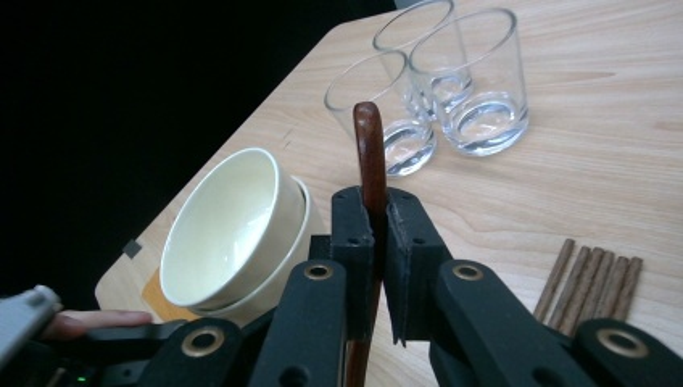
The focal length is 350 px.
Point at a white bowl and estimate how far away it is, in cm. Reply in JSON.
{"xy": [237, 223], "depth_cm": 29.0}
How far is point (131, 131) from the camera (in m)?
1.050
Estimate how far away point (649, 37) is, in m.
0.265
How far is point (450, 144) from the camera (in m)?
0.301
